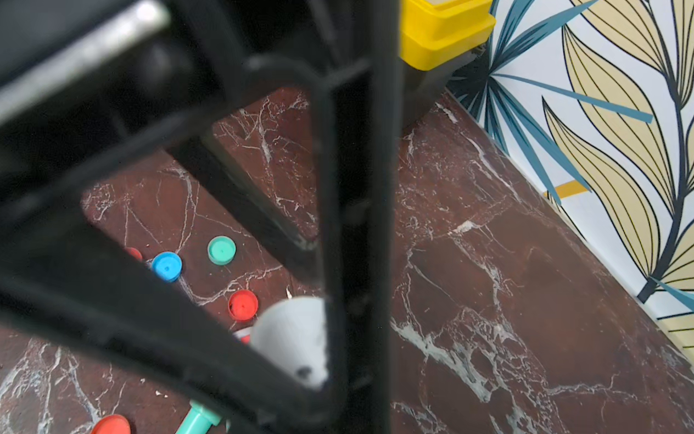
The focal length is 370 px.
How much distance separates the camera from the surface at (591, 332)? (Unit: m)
about 0.463 m
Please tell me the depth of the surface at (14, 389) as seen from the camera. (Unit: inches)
about 10.0 in
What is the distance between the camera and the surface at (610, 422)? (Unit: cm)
about 41.0 cm
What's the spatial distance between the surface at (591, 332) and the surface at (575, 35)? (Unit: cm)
about 35.4 cm
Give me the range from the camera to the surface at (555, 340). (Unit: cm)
about 44.1 cm
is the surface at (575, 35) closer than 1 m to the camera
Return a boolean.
true
